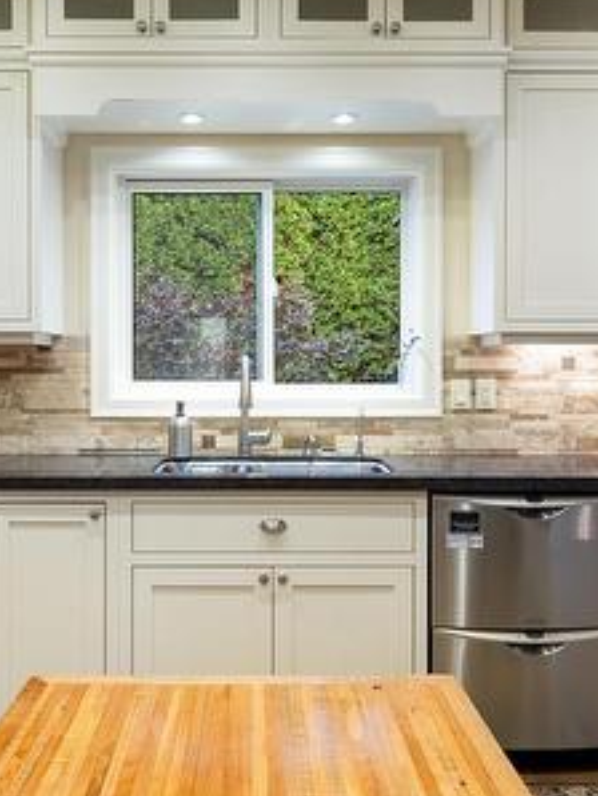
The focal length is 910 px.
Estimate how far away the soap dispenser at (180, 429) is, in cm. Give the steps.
Edge pixels: (180, 400), (180, 458)
True span ≈ 20.1 cm
Span in pixels = 458 − 400 = 58 px
Distance from the camera = focal length × true span / span in pixels = 910 × 20.1 / 58 = 315.4 cm
